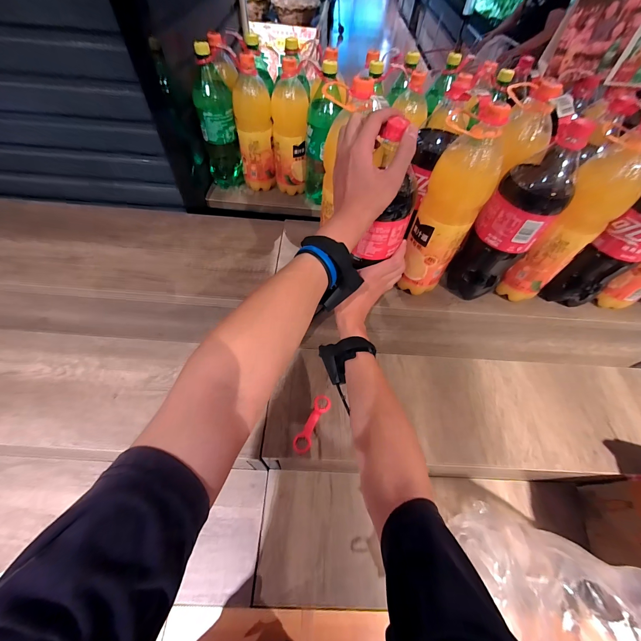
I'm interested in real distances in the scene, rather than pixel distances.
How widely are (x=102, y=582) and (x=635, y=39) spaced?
1.099 meters

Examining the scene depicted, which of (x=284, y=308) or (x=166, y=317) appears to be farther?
(x=166, y=317)

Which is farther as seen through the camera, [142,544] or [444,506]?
[444,506]

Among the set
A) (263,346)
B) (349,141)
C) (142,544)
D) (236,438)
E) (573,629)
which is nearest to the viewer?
(142,544)

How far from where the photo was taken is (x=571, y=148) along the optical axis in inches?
15.85

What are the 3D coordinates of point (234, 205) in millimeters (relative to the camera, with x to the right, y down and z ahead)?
(-232, -309, 773)

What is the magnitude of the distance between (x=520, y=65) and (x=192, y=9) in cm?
76.4

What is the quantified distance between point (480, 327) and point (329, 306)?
1.539 ft

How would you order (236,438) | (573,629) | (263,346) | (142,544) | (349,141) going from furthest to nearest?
(573,629) → (349,141) → (263,346) → (236,438) → (142,544)

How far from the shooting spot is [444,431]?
26.34 inches

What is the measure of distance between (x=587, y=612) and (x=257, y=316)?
91.4cm

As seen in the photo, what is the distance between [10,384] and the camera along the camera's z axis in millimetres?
656

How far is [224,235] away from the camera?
68.9 centimetres

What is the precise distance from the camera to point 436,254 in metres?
0.521

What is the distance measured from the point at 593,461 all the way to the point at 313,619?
71.4 centimetres

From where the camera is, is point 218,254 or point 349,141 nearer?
point 349,141

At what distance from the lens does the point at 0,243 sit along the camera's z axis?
63.6 cm

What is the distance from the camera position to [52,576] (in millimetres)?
143

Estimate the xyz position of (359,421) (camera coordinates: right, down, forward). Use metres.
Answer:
(0.053, 0.136, 0.389)

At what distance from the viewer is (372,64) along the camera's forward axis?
0.587m

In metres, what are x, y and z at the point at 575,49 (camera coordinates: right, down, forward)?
(0.530, -0.562, 0.597)

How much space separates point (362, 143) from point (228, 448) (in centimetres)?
35.3

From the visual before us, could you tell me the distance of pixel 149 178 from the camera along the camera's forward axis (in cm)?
82.4
